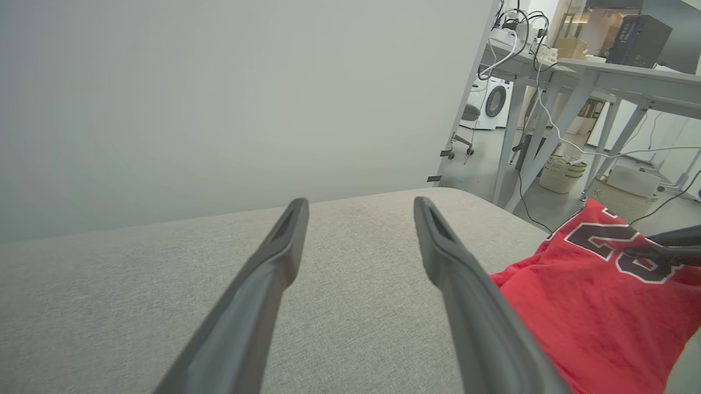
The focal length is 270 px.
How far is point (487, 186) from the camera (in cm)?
191.2
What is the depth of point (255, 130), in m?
0.575
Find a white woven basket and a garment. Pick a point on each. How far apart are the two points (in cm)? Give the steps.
White woven basket: at (561, 175), depth: about 187.2 cm
Garment: at (607, 305), depth: about 25.2 cm
Difference in the image plane: about 127.0 cm
Depth difference = 187.2 - 25.2 = 162.0 cm
Distance = sqrt(difference in the image plane^2 + depth difference^2) = sqrt(127.0^2 + 162.0^2) = 205.8 cm
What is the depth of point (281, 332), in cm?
22.9
